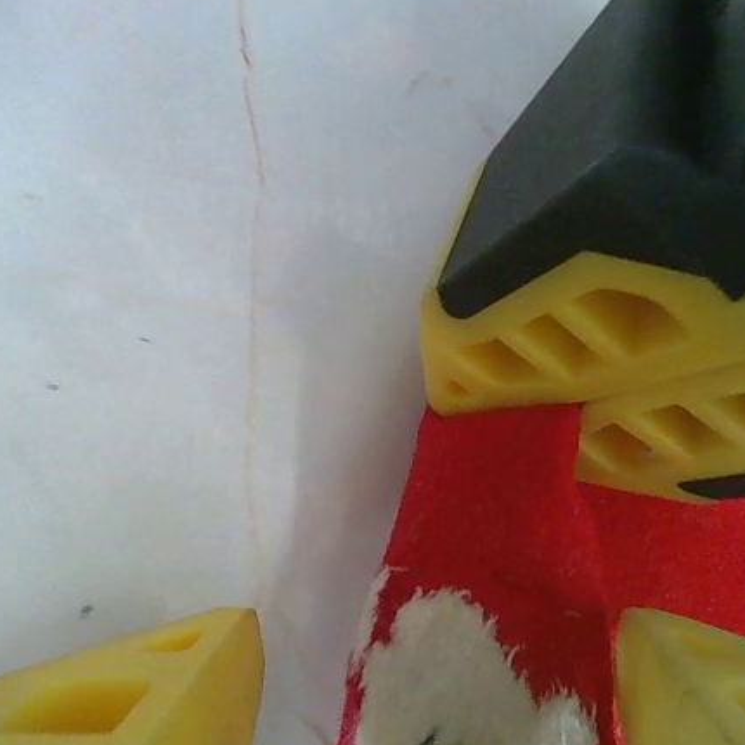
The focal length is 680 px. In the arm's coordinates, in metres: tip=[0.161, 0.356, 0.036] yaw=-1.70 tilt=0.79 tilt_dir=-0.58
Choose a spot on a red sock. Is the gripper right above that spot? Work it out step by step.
Red sock: pixel (503, 506)
Going straight down, the gripper lands at: (439, 643)
Offset right in the picture: about 0.009 m
Offset up in the picture: about 0.019 m
Picture right, in the arm's axes = (cos(yaw), sin(yaw)) = (cos(-1.70), sin(-1.70)) = (-0.129, -0.992)
Picture up, in the arm's axes = (-sin(yaw), cos(yaw)) = (0.992, -0.129)
Move = offset right * picture right + offset up * picture up = 0.009 * (-0.129, -0.992) + 0.019 * (0.992, -0.129) = (0.018, -0.011) m
New position = tip + move = (0.161, 0.356) + (0.018, -0.011) = (0.179, 0.345) m
Length of the move = sqrt(0.018^2 + (-0.011)^2) = 0.021 m
Lined up (within 0.02 m)? 0.021 >= 0.02, so no
